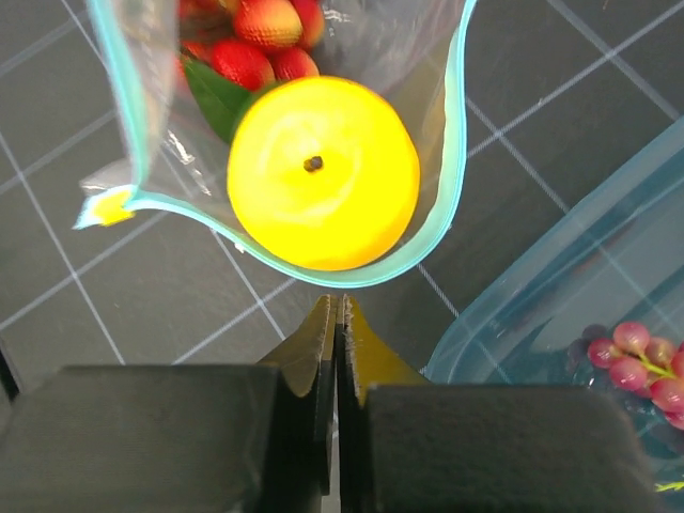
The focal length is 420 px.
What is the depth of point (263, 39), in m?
0.25
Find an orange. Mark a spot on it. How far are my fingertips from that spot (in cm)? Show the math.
Where the fingertips would meet: at (335, 306), depth ~ 14.9 cm
Orange: at (324, 168), depth ~ 15.6 cm
Forward = object depth - fingertip depth = 15.6 - 14.9 = 0.7 cm
Right of the fingertips ~ -0.4 cm
Down from the fingertips ~ -5.0 cm
Straight-line distance = sqrt(forward**2 + right**2 + down**2) = sqrt(0.7**2 + (-0.4)**2 + (-5.0)**2) = 5.1 cm
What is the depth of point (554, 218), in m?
0.30
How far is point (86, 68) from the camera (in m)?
0.36
